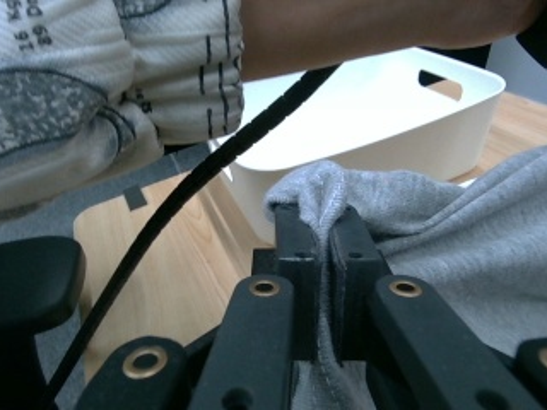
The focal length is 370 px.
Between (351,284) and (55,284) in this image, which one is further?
(55,284)

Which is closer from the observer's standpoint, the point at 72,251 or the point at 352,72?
the point at 72,251

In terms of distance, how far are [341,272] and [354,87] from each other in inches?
18.76

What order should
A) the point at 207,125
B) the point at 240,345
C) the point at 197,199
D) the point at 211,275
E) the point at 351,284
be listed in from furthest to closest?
the point at 197,199
the point at 211,275
the point at 207,125
the point at 351,284
the point at 240,345

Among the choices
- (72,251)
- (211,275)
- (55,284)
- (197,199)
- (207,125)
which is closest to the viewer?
(207,125)

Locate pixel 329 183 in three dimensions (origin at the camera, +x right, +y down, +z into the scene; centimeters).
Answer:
(1.7, -0.7, 11.4)

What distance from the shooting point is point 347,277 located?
7.7cm

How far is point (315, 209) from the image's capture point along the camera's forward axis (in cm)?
10.5

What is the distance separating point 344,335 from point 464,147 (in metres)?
0.34

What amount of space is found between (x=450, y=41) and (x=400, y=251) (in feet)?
0.31

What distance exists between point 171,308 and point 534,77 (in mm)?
1746

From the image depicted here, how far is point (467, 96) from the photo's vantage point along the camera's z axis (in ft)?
1.28

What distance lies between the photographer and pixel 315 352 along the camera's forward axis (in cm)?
8.4

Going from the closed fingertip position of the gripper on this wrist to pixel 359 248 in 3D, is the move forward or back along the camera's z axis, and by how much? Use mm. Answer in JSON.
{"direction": "back", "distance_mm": 30}

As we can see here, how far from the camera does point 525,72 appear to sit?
1.50 m

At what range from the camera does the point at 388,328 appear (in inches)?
2.47

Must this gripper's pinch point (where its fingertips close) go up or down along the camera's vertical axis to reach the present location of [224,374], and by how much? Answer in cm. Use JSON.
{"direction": "down", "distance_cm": 1.7}

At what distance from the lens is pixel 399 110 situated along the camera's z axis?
48.6 cm

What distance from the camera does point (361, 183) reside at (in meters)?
0.12

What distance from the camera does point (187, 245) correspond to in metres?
0.37

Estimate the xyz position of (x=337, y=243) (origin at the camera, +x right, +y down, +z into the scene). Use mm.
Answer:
(15, 9, 85)

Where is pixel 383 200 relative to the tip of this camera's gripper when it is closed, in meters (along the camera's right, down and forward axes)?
(0.027, -0.008, 0.012)

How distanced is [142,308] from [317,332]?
0.27 metres

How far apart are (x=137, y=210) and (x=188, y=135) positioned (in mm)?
318

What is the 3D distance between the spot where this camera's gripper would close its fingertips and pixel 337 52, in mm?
73

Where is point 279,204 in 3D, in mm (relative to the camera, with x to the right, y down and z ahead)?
(2, 0, 118)
